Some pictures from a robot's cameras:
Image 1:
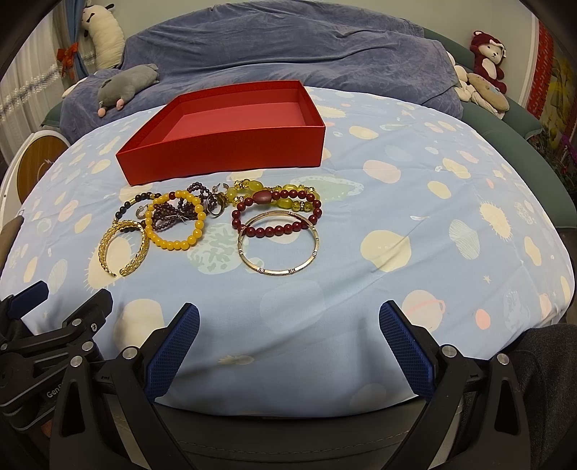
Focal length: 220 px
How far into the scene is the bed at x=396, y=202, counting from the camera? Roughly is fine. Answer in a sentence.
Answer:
From the viewpoint of this photo, the bed at x=396, y=202 is 21 centimetres away.
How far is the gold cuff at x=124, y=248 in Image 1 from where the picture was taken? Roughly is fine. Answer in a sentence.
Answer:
The camera is separated from the gold cuff at x=124, y=248 in Image 1 by 17 centimetres.
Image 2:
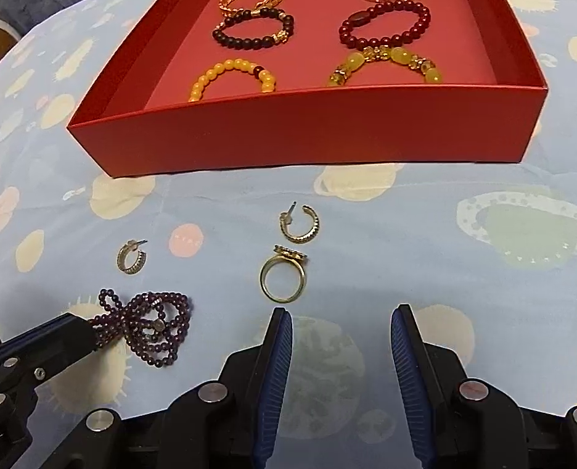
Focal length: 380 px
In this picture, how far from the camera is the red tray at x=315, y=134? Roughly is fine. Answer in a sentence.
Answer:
The camera is separated from the red tray at x=315, y=134 by 17 centimetres.
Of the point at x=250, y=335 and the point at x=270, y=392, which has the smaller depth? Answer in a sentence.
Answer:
Between the point at x=250, y=335 and the point at x=270, y=392, the one that comes first in depth is the point at x=270, y=392.
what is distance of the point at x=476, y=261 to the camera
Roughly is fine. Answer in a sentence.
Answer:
Along the camera's viewing axis, the point at x=476, y=261 is 15 centimetres out.
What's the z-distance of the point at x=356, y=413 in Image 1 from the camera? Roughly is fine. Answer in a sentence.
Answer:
In camera coordinates, the point at x=356, y=413 in Image 1 has a depth of 10 centimetres.
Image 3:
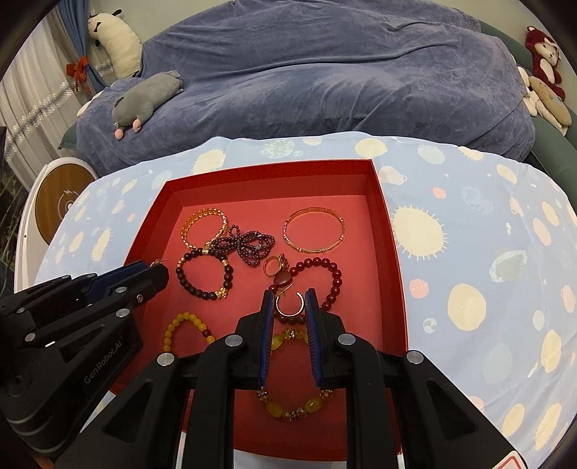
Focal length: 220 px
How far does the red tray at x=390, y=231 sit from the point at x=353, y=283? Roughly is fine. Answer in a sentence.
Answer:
Going straight from the point at x=353, y=283 to the red tray at x=390, y=231 covers 6 centimetres.
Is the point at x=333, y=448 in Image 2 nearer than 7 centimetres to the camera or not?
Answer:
no
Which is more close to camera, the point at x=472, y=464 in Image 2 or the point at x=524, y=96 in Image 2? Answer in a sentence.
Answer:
Of the point at x=472, y=464 in Image 2 and the point at x=524, y=96 in Image 2, the camera is closer to the point at x=472, y=464 in Image 2.
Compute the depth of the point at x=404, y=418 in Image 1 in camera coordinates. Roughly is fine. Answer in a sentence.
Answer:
The distance between the camera and the point at x=404, y=418 in Image 1 comes out to 9 centimetres.
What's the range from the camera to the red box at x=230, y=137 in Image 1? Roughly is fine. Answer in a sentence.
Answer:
Along the camera's viewing axis, the red box at x=230, y=137 in Image 1 is 20 centimetres out.
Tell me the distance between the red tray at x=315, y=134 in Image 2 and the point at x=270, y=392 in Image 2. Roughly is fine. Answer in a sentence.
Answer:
Between the red tray at x=315, y=134 in Image 2 and the point at x=270, y=392 in Image 2, the distance is 12 centimetres.
